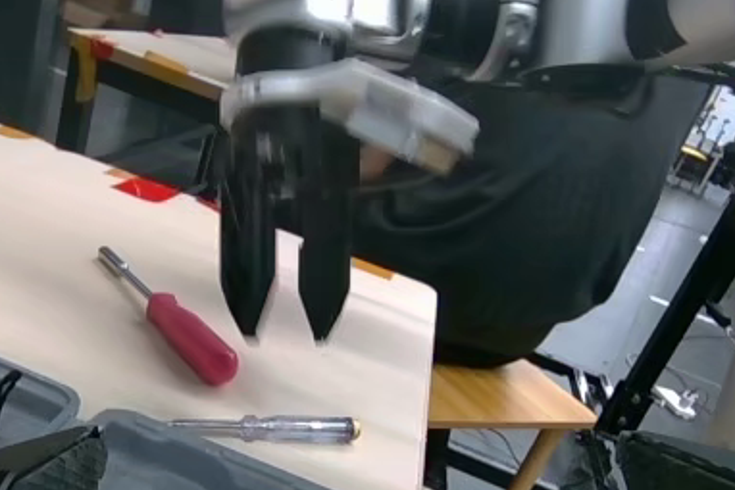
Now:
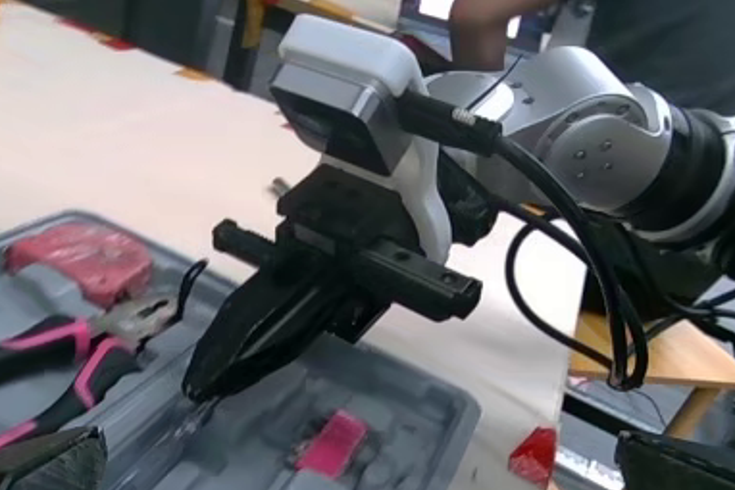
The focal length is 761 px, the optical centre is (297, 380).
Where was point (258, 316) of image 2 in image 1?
hidden
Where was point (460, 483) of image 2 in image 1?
out of view
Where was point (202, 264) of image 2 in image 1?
[20, 371]
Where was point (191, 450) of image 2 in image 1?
out of view
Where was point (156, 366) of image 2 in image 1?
out of view
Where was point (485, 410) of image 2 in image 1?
out of view
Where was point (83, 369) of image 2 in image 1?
out of view
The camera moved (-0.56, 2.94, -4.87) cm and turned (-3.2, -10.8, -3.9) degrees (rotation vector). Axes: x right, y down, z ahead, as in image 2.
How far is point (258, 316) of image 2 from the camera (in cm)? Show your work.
Match in image 1: hidden, so can't triangulate
Depth: about 30.1 cm
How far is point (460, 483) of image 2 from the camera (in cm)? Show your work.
Match in image 1: out of view, so can't triangulate
Depth: about 34.9 cm
